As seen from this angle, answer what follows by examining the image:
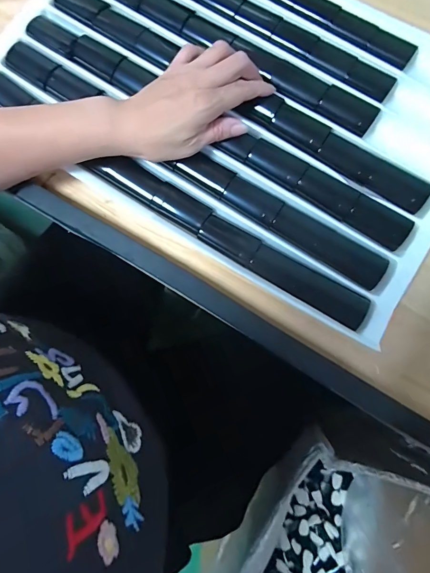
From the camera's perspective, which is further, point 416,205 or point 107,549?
point 416,205

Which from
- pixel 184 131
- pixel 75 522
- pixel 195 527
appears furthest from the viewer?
pixel 195 527

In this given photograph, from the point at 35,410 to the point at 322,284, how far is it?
0.261m

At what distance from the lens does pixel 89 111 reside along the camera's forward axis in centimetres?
29.6

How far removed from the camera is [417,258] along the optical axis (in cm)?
34.2

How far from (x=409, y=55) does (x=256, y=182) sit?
8.76 inches

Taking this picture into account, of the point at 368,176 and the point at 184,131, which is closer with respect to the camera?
the point at 184,131

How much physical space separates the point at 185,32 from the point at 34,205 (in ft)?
0.819

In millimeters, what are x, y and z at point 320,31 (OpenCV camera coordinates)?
(115, -283, 354)

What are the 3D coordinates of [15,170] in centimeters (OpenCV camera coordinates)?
(-18.7, -11.2, 30.3)

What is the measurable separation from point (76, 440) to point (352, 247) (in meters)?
0.290

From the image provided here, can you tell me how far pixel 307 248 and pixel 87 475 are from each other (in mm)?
261

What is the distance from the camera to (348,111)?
35.1 centimetres

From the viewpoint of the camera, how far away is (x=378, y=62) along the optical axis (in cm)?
35.4

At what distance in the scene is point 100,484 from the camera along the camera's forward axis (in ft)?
0.789

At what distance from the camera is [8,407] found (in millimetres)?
223

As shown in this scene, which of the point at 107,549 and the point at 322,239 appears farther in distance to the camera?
the point at 322,239

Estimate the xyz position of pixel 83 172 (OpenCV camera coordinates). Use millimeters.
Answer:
(-136, -120, 337)

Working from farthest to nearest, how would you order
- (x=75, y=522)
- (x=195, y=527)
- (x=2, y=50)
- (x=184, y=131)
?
(x=195, y=527), (x=2, y=50), (x=184, y=131), (x=75, y=522)

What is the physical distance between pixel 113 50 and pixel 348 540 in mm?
1074

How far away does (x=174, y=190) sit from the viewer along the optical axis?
34.3 cm

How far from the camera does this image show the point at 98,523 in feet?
0.746

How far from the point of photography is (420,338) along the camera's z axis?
349 millimetres
